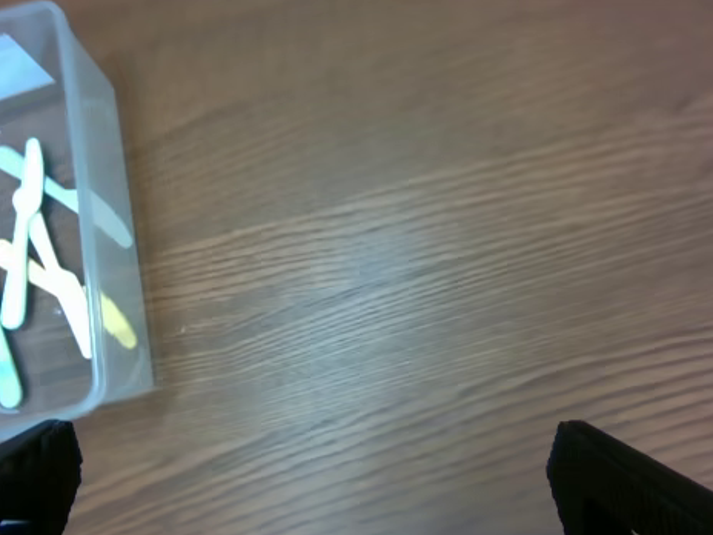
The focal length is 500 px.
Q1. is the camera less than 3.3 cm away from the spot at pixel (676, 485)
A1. nope

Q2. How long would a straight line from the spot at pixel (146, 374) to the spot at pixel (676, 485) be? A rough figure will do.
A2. about 38 cm

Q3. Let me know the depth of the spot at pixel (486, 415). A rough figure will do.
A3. about 37 cm

